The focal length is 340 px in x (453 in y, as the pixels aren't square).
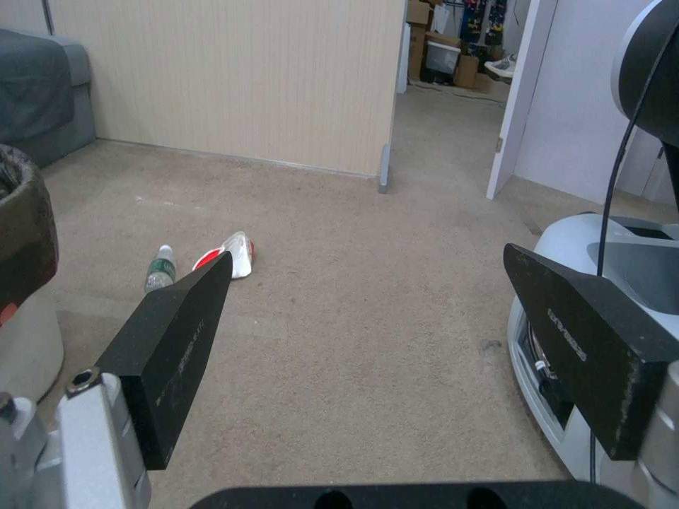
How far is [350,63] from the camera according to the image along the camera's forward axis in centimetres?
132.7

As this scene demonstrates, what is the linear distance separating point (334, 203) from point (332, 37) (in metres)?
0.472

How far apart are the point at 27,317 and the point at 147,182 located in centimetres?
77.6

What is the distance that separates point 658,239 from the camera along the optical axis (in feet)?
2.129

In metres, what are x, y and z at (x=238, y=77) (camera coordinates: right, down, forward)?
(-0.415, -0.534, 1.381)

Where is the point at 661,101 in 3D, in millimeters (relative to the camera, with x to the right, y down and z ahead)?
(431, -154, 460)

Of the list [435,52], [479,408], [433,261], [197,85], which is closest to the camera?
[479,408]

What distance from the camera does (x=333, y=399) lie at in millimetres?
632

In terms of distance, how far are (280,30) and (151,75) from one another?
56.8 cm

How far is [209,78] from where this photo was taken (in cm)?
139.2

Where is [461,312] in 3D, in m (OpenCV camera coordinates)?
(0.307, 0.112, 0.878)

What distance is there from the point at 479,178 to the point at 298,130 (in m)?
0.880

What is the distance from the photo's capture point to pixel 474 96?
3259mm

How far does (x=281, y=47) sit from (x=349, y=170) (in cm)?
46.4

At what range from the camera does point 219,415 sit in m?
0.578

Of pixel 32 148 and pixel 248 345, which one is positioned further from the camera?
pixel 32 148

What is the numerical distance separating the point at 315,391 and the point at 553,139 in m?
1.433

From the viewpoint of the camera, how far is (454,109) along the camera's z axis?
2.730m

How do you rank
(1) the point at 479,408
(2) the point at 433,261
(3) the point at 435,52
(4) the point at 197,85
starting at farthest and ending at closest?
1. (3) the point at 435,52
2. (4) the point at 197,85
3. (2) the point at 433,261
4. (1) the point at 479,408

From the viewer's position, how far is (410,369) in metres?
0.711

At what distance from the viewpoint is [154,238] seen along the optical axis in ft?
3.197

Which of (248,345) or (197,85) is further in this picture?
(197,85)

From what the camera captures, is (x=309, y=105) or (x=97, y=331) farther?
(x=309, y=105)
